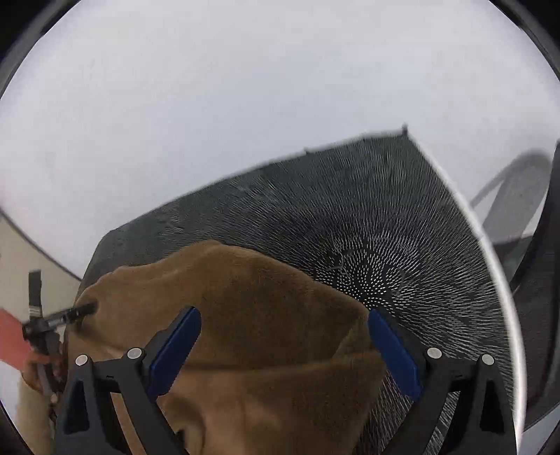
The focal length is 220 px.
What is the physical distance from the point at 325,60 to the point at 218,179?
0.940 ft

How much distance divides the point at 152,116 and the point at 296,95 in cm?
23.9

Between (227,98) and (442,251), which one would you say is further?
(227,98)

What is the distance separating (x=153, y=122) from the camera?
0.912 ft

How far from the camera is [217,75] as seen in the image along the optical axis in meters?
0.23

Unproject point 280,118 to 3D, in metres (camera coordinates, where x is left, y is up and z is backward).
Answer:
(0.004, 0.177, -0.282)

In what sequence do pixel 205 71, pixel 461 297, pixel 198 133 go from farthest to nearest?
pixel 198 133 > pixel 205 71 > pixel 461 297

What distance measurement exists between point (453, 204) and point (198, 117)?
37.8 centimetres

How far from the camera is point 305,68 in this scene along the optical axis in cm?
20.9

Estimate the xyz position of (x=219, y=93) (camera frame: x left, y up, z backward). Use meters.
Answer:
(0.093, 0.209, -0.250)

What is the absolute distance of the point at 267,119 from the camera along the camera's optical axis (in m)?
0.29

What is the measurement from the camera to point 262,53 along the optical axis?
7.73 inches

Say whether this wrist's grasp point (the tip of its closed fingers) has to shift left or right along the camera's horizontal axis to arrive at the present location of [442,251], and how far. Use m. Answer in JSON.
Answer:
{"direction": "right", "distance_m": 0.160}

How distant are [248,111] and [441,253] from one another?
30.9 centimetres

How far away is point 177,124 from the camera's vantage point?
28.9 cm

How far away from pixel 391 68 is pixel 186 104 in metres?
0.30

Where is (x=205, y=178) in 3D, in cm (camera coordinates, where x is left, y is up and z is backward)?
(15.2, 11.8, -38.9)

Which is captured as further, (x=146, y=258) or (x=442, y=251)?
(x=146, y=258)

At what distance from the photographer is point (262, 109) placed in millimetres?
272

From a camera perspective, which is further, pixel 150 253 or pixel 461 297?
pixel 150 253

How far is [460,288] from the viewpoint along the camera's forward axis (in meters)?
0.15

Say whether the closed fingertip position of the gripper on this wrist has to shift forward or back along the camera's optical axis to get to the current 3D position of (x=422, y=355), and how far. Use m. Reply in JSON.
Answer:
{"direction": "back", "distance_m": 0.067}

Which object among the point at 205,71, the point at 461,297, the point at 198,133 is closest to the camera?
the point at 461,297

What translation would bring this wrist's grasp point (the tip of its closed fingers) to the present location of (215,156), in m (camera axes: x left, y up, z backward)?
(0.121, 0.183, -0.222)

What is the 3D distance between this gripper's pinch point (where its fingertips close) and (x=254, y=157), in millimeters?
287

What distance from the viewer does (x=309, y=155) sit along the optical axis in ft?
1.10

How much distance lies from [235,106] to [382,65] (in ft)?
0.71
